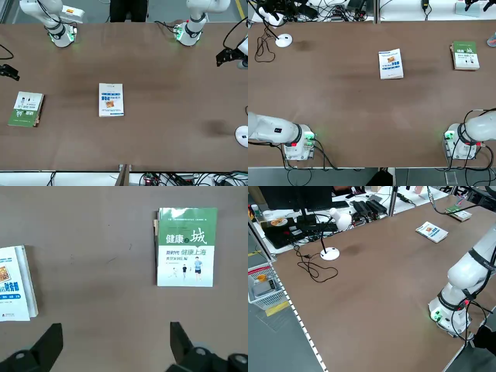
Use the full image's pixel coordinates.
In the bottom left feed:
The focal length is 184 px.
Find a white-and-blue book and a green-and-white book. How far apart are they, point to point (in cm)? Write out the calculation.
White-and-blue book: pixel (7, 284), depth ≈ 57.2 cm
Green-and-white book: pixel (186, 246), depth ≈ 55.3 cm
Difference across the image ≈ 56.6 cm
Depth difference = 57.2 - 55.3 = 1.9 cm
Distance = √(difference across the image² + depth difference²) = √(56.6² + 1.9²) = 56.6 cm
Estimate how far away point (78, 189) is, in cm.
57.3
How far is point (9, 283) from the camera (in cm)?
57.0
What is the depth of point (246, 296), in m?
0.61
